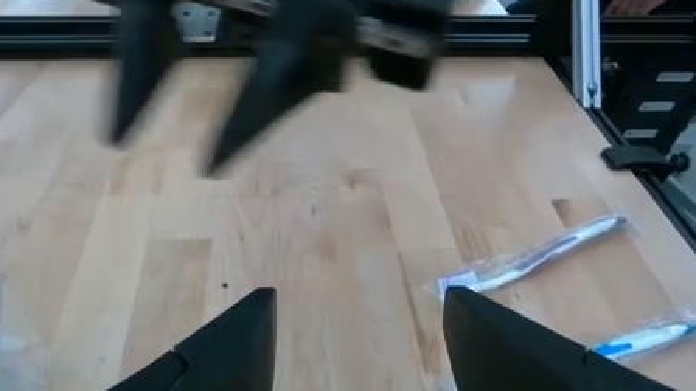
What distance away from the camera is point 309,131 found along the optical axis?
48.4cm

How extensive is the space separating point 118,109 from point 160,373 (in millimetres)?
155

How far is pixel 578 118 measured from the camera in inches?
20.97

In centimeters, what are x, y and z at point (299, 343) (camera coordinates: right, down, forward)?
(-3.2, 9.5, 31.6)

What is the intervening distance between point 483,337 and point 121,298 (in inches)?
11.97

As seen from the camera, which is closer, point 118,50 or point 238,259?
point 118,50

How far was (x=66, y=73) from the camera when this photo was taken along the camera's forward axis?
0.53 metres

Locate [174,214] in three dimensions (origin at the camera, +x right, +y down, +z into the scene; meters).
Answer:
(-0.138, 0.016, 0.390)

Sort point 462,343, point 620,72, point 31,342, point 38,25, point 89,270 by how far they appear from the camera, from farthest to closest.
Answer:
point 620,72 > point 38,25 > point 89,270 > point 31,342 > point 462,343

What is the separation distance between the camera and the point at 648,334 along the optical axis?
1.094ft

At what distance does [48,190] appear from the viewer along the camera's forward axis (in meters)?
0.40

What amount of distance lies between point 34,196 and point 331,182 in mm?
246

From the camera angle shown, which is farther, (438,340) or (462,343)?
(438,340)

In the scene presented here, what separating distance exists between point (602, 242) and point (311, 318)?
0.778 ft

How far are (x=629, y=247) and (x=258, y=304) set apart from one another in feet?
1.27

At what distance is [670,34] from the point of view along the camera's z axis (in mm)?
645

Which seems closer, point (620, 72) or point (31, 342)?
point (31, 342)

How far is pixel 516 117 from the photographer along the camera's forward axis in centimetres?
52.8

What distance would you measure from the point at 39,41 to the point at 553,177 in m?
0.56

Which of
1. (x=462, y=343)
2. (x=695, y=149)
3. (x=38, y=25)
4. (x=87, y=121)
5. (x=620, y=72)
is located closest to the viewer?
(x=462, y=343)

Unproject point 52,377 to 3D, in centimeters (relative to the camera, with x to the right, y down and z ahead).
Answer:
(-17.8, 11.0, 28.4)

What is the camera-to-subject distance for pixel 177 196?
405mm

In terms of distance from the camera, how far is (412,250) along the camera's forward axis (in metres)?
0.38
